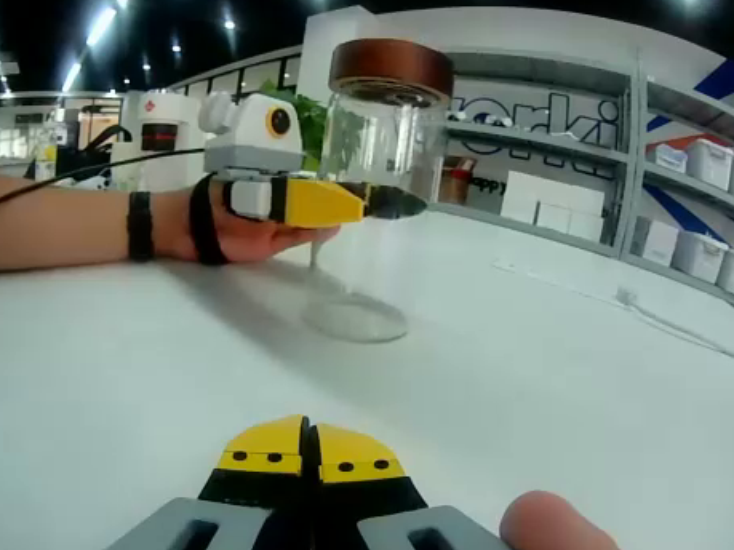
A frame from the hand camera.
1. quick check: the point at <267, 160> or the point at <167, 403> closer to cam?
the point at <167, 403>
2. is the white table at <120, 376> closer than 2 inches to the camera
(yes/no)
no
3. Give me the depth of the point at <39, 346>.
4.3 inches
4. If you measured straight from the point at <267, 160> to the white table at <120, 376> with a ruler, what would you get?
7.4 inches
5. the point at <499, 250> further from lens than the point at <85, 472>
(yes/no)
yes
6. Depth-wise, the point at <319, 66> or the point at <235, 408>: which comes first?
the point at <235, 408>
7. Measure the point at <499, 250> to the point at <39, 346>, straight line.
25.7 inches
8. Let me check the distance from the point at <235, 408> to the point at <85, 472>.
2.7 inches
